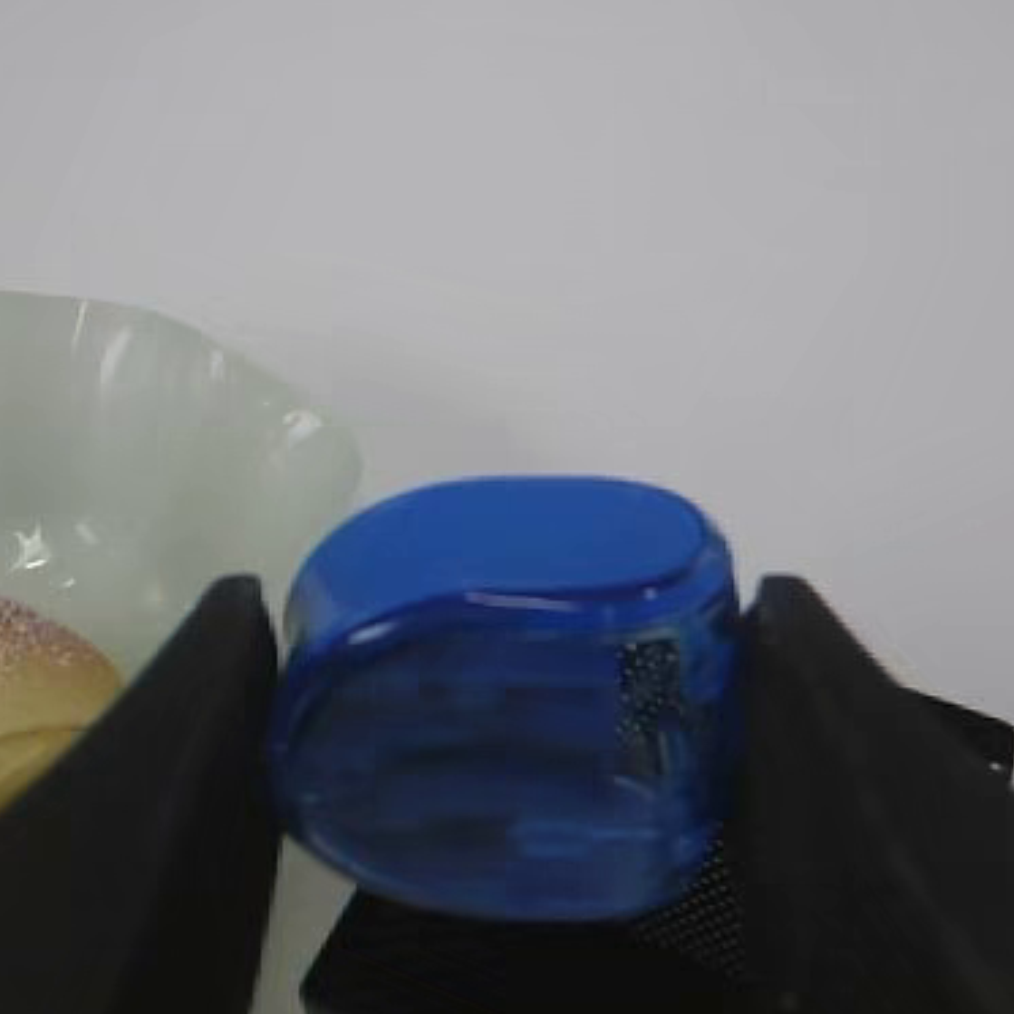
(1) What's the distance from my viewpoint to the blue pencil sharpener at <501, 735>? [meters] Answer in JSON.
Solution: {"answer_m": 0.107}
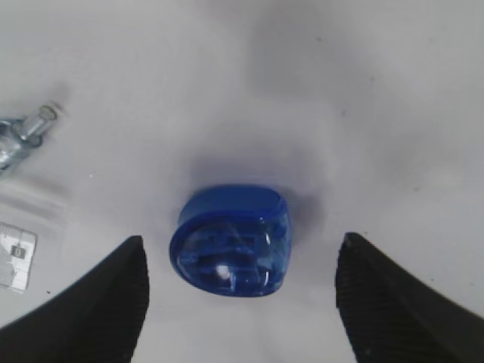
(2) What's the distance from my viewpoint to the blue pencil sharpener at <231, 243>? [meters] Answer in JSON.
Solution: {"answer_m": 0.122}
